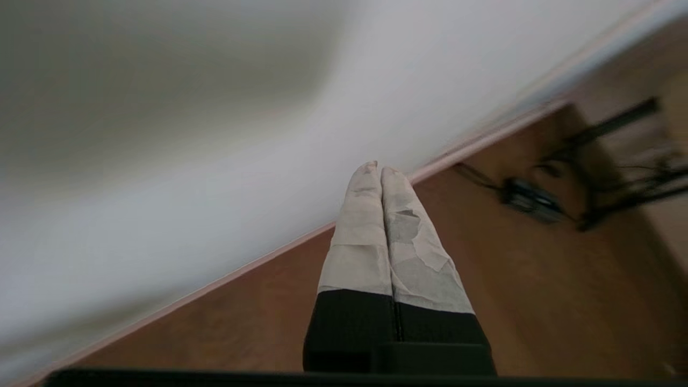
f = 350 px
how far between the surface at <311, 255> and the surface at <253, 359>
It comes to 28.4 cm.

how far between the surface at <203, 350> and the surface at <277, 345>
It comes to 16.2 cm.

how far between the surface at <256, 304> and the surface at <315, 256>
It comes to 19.6 cm.

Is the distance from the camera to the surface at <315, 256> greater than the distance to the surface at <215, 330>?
Yep.

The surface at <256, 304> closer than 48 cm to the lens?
Nope.

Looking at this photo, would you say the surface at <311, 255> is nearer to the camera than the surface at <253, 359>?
Nope.

